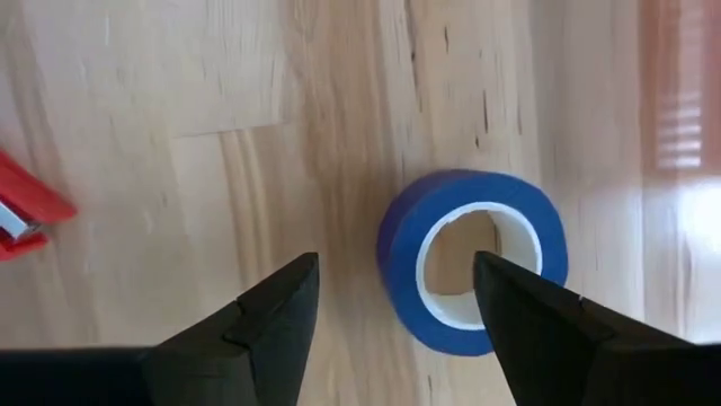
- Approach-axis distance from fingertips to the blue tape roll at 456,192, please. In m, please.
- 0.010 metres
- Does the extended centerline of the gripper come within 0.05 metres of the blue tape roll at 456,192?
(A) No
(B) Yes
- B
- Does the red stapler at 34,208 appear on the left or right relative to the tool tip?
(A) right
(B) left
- B
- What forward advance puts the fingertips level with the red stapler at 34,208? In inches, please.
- 0.4 inches
